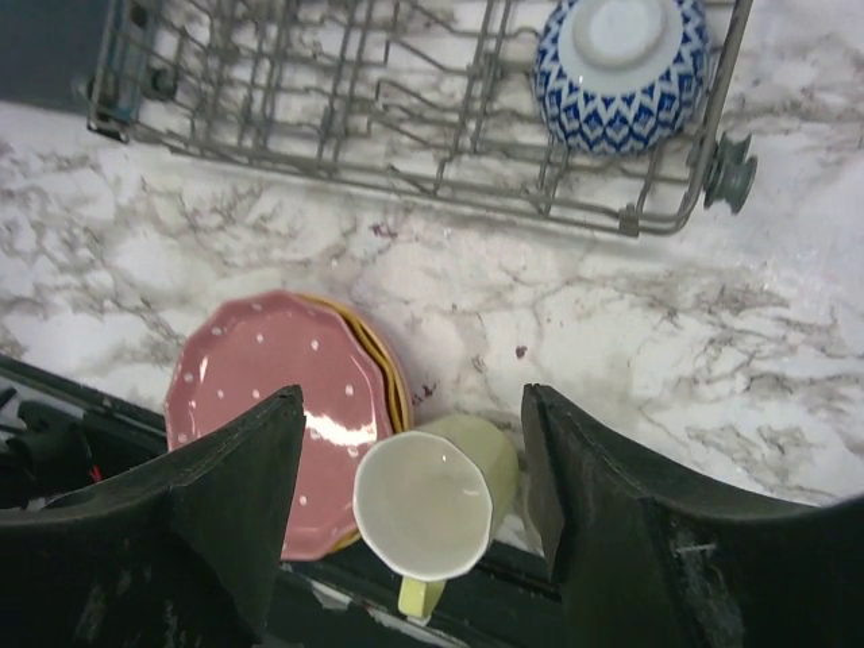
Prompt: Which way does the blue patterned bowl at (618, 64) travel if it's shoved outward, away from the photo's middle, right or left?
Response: Right

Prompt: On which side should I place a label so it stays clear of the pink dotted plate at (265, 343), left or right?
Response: Right

